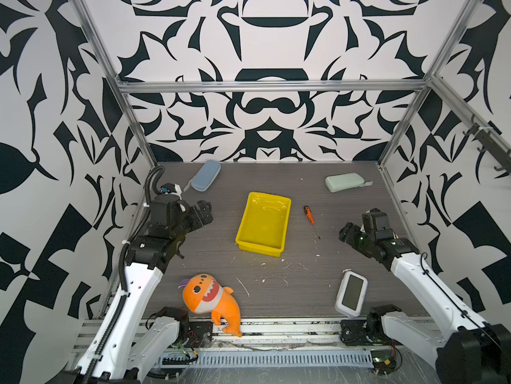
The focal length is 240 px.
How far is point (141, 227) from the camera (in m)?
0.545
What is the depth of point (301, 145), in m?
1.204
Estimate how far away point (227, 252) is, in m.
0.930
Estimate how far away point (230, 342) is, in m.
0.742
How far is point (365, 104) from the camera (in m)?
1.043
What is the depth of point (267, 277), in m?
0.871
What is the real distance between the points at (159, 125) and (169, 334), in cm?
86.0
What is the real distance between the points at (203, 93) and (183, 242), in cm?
63.3
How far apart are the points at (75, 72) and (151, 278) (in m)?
0.707
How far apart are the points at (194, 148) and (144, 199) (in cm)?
33.9
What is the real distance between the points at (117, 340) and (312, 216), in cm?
79.0
